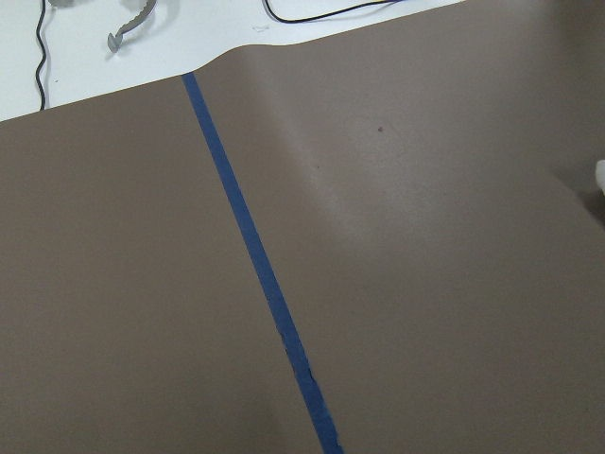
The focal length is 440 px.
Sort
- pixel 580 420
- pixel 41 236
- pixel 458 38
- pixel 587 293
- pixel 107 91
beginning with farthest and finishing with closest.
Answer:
1. pixel 107 91
2. pixel 458 38
3. pixel 41 236
4. pixel 587 293
5. pixel 580 420

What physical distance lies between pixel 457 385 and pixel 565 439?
0.193 ft

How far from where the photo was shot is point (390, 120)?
13.41 inches

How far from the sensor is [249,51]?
0.375m

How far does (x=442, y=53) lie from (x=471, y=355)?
26.1cm

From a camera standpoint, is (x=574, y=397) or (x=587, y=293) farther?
(x=587, y=293)

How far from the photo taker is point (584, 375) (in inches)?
9.60

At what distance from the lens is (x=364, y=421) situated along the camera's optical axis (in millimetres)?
232

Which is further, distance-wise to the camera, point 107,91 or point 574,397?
point 107,91

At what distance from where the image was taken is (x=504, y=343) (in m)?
0.253

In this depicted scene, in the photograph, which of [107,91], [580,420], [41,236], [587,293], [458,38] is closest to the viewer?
[580,420]

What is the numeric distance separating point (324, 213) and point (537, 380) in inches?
6.25

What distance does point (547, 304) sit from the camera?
265 mm

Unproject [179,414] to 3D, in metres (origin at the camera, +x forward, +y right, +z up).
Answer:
(0.234, -0.066, -0.099)

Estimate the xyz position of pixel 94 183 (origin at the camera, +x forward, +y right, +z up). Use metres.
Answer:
(0.310, -0.147, 0.032)

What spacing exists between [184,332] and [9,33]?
1.734 ft

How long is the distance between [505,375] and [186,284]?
0.192 m

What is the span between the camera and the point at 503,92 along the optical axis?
35.7 centimetres

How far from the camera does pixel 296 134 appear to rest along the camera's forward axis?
333 mm

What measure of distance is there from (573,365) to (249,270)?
19.5 centimetres

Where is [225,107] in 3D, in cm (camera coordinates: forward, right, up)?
(34.6, -6.1, 9.6)

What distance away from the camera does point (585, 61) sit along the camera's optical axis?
376mm
